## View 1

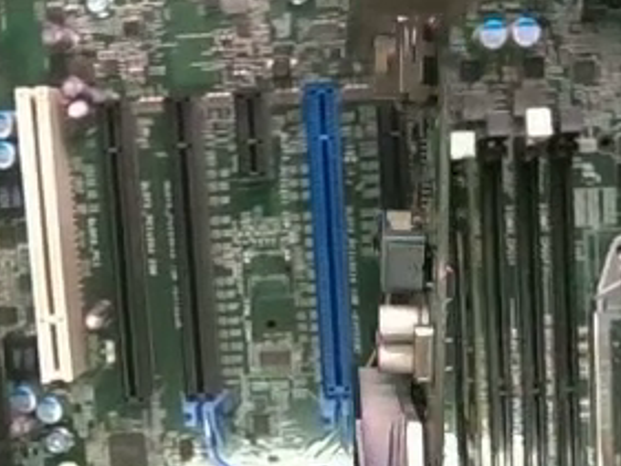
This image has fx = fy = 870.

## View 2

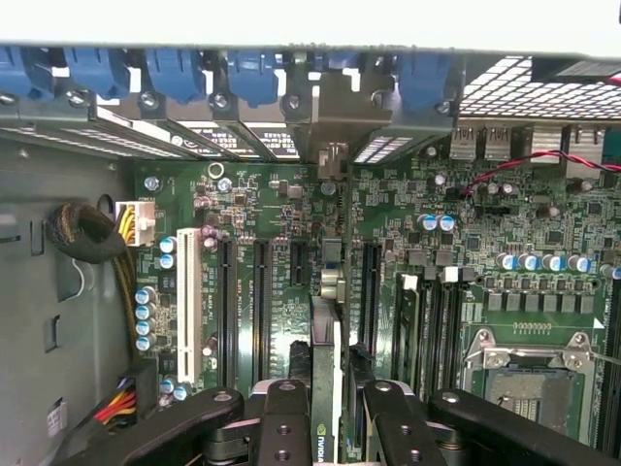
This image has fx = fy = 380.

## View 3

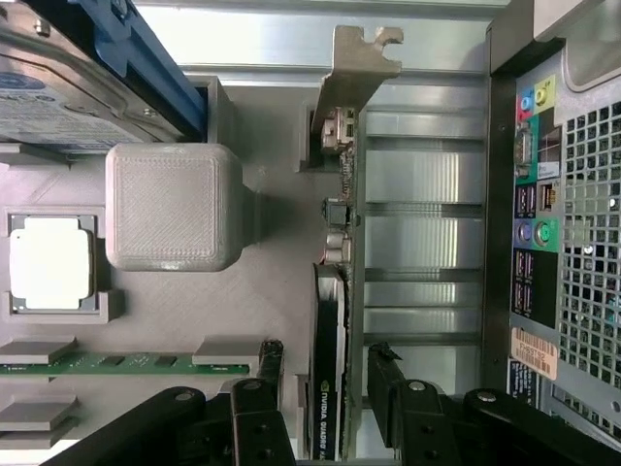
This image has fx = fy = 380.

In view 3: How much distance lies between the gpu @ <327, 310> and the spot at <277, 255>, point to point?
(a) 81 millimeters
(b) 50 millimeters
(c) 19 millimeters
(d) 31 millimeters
a
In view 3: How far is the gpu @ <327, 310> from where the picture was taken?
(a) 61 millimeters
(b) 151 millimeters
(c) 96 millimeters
b
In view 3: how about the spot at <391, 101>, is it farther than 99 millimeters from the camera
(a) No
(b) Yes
b
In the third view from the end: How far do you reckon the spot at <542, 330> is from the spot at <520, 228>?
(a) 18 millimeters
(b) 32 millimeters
b
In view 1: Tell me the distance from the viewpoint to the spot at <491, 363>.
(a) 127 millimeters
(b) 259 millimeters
b
